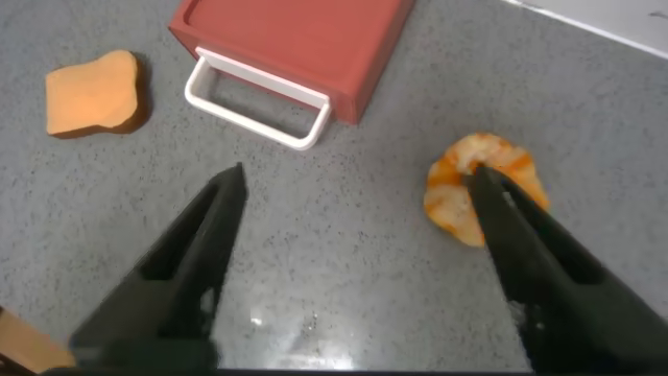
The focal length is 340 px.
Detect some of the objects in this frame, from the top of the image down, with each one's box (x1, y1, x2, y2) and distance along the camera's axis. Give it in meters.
- red box with white handle: [169, 0, 413, 149], 0.298 m
- toy bread slice: [46, 50, 147, 138], 0.379 m
- orange and white toy food: [424, 133, 549, 246], 0.317 m

